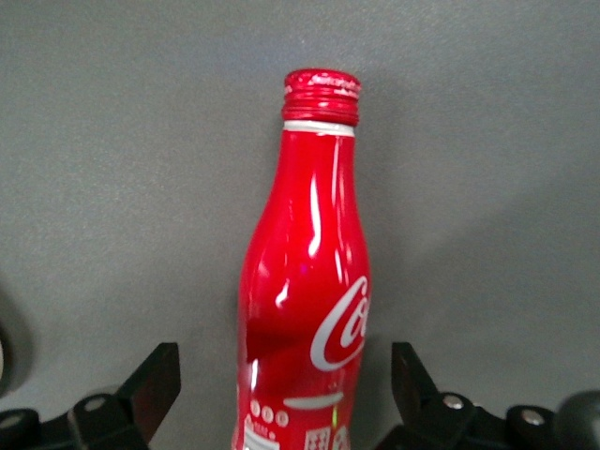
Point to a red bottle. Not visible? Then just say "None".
<305, 281>

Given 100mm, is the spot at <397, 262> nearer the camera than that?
no

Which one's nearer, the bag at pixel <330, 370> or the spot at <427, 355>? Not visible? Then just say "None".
None

